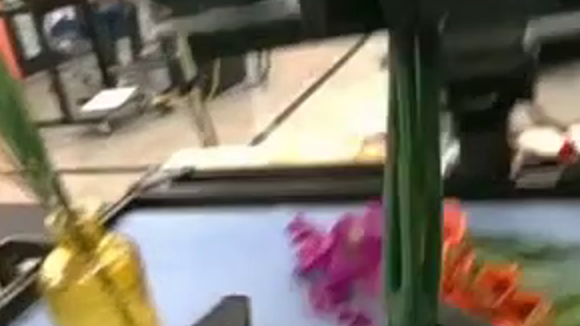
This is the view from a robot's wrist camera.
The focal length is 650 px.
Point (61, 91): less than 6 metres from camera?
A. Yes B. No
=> A
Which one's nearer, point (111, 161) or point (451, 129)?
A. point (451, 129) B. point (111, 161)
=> A
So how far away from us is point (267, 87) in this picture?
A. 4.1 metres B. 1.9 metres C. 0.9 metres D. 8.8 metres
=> A
